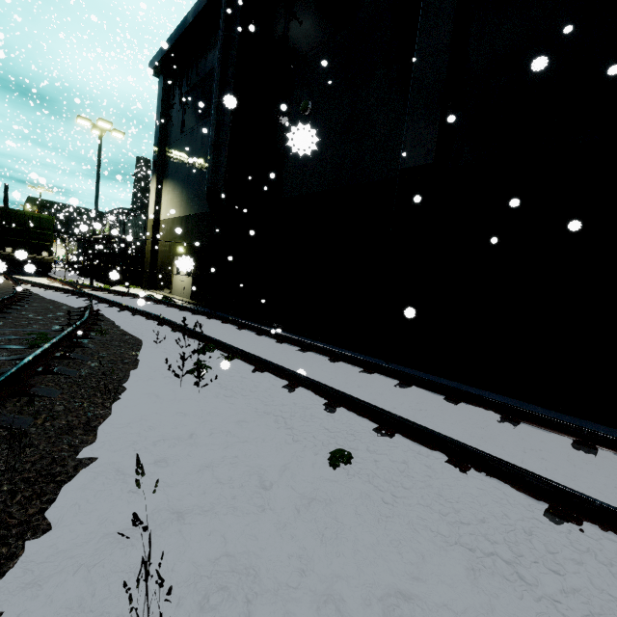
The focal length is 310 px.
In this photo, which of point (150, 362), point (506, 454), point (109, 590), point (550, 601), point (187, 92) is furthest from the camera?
point (187, 92)

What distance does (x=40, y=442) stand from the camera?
2.82 metres

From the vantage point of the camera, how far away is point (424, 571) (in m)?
2.03

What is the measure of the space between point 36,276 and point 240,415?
81.0 ft

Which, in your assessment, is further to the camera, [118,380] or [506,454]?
[118,380]

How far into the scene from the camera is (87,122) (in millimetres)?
18453

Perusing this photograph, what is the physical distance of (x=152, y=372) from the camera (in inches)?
205

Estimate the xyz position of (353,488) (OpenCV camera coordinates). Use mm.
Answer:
(404, 1620, 2779)

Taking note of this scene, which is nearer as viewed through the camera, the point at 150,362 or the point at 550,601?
the point at 550,601

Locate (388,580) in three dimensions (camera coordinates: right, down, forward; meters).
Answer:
(0.50, 1.70, 1.93)

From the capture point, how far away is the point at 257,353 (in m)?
6.89

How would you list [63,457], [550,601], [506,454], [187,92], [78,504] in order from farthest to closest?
[187,92]
[506,454]
[63,457]
[78,504]
[550,601]

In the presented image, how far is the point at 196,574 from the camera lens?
5.99ft

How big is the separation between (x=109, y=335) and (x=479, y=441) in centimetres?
749

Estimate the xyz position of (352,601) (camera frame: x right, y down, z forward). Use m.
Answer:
(0.25, 1.69, 1.78)

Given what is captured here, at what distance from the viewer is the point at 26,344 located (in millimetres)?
5184

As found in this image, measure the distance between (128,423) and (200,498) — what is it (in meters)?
1.56

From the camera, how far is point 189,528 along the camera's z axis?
213 centimetres

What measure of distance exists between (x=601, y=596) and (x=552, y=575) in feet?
0.79

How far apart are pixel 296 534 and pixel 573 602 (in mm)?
1753

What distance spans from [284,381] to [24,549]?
352 cm

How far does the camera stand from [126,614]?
1573 mm

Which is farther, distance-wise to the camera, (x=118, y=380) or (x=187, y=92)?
(x=187, y=92)
